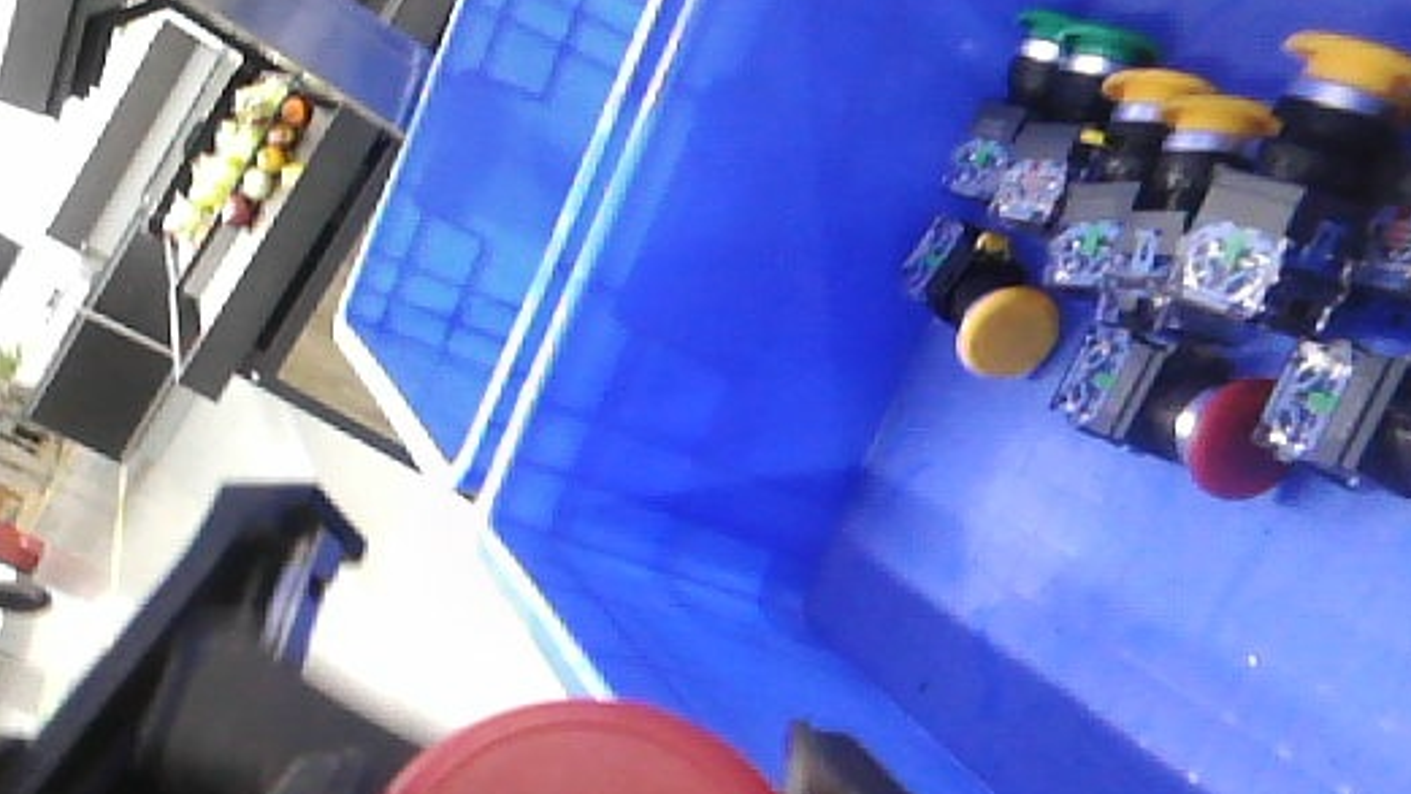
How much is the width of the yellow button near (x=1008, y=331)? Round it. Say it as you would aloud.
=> four centimetres
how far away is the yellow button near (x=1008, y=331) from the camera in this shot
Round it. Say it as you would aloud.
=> fifty-one centimetres
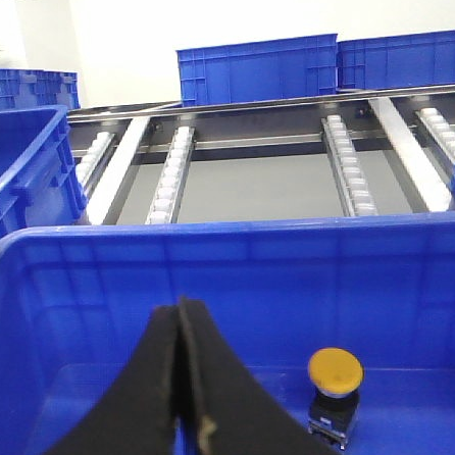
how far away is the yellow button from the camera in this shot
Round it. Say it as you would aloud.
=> thirty-eight centimetres
